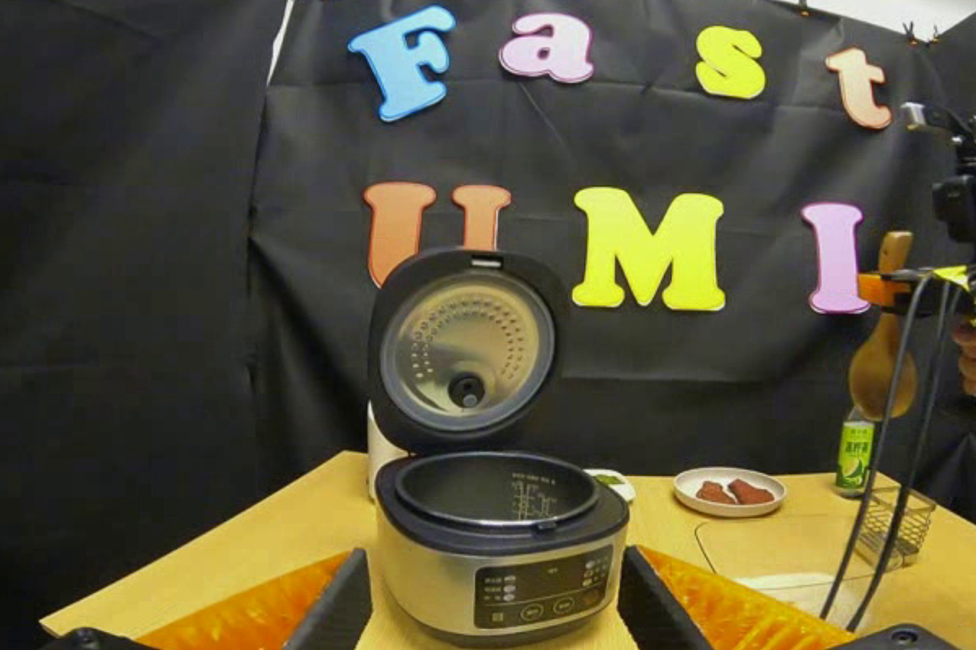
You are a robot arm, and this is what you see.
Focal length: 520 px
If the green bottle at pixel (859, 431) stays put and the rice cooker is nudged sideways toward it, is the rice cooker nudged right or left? Right.
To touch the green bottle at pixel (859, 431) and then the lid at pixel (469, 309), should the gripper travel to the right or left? Left.
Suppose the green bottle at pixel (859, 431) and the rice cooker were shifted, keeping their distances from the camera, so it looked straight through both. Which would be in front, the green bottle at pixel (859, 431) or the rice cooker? The rice cooker.
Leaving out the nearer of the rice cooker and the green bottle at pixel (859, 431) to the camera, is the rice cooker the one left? No.
